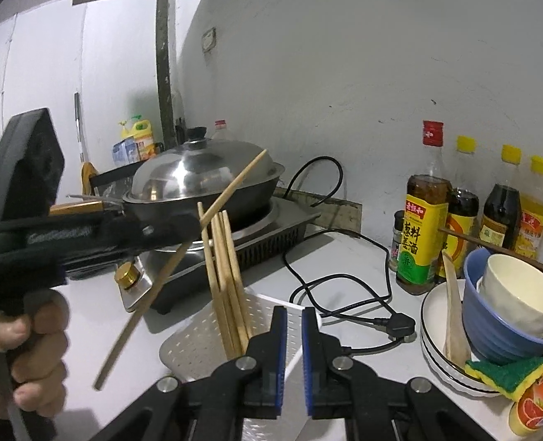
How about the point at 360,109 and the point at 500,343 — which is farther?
the point at 360,109

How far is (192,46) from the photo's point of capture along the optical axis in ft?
2.838

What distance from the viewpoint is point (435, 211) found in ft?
0.944

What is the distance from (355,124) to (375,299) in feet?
1.140

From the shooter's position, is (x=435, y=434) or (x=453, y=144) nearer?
(x=435, y=434)

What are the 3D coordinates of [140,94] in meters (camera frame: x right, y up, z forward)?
(-0.663, 0.643, 1.036)

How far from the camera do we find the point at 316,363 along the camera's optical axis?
7.7 centimetres

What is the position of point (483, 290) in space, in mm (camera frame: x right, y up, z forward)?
(218, -66, 187)

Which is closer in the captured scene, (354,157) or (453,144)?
(453,144)

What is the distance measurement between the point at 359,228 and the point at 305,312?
475 millimetres

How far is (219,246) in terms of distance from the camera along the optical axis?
233 mm

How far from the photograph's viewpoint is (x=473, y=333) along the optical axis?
0.591 feet

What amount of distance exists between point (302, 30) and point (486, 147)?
475mm

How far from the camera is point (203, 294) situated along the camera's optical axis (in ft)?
1.363

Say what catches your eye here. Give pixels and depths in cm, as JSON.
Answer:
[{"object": "standing chopsticks", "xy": [226, 284], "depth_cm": 21.8}]

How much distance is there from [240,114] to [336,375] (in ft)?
2.623

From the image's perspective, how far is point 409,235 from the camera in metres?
0.330

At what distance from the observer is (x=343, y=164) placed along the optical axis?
53.7cm
